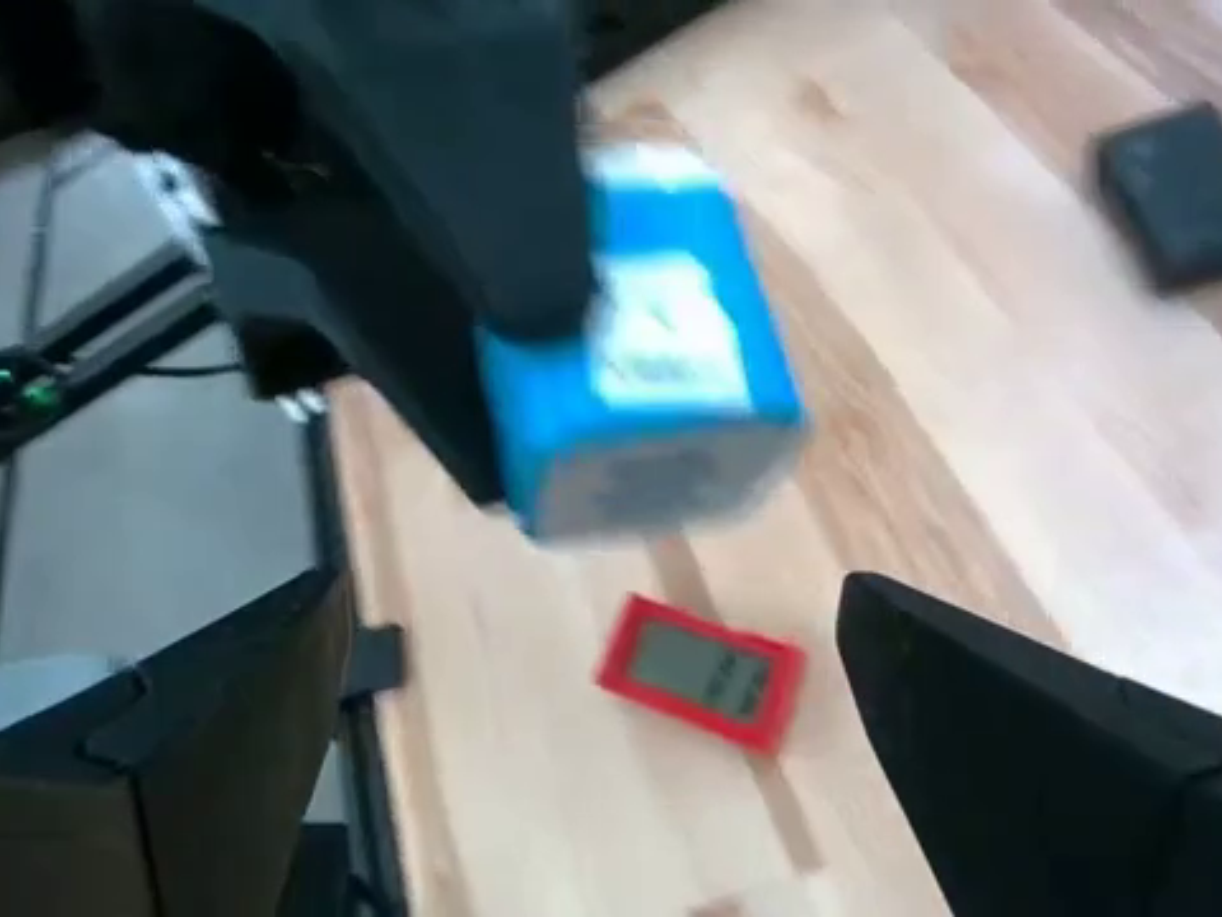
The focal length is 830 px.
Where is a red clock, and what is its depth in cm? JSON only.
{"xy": [709, 673], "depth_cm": 27.1}
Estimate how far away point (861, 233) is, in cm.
33.1
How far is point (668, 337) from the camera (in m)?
0.088
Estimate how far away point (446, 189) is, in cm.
8.5
